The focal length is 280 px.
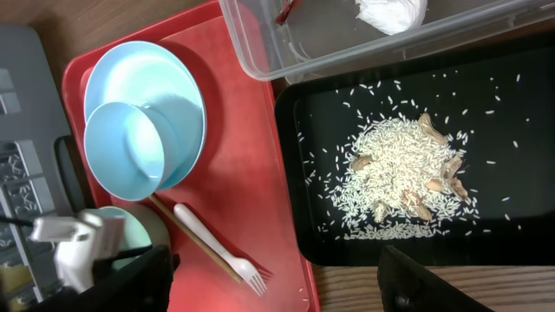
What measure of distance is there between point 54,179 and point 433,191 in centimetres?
47.3

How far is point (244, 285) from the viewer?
14.41 inches

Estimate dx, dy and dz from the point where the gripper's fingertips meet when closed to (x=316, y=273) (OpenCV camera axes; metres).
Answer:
(0.050, 0.106, 0.239)

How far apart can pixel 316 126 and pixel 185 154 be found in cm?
16.6

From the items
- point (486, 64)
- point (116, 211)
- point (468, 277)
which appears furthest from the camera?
point (116, 211)

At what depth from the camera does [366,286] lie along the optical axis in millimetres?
318

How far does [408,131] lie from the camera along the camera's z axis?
273mm

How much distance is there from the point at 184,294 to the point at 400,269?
15.70 inches

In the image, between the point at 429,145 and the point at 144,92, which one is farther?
the point at 144,92

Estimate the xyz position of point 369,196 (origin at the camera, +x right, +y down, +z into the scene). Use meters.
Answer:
(0.100, 0.043, 0.296)

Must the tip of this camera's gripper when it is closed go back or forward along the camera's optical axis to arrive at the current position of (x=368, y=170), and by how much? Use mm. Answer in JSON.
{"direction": "forward", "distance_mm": 193}

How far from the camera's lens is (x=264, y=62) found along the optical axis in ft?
0.84

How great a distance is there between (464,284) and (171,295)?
375mm

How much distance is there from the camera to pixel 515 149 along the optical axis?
25.1 cm

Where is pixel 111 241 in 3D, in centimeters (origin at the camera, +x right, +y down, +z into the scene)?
(-16.3, 8.6, 27.8)

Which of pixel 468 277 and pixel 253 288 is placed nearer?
pixel 468 277

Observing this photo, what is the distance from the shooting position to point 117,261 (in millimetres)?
302

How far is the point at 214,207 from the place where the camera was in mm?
359

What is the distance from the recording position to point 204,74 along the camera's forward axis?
1.090 ft

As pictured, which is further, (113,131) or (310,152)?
(113,131)

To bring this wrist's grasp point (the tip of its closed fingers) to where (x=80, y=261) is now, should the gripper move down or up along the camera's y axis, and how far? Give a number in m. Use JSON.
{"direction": "down", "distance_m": 0.062}

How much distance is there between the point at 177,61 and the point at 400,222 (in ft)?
0.99

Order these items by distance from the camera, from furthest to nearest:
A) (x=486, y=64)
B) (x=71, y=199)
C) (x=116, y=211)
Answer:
(x=71, y=199) → (x=116, y=211) → (x=486, y=64)

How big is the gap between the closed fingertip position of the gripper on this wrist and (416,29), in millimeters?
163

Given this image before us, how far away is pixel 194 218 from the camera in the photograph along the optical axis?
363 millimetres

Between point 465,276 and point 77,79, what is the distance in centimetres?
53.2

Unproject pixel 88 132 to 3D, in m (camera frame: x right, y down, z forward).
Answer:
(-0.225, -0.028, 0.336)
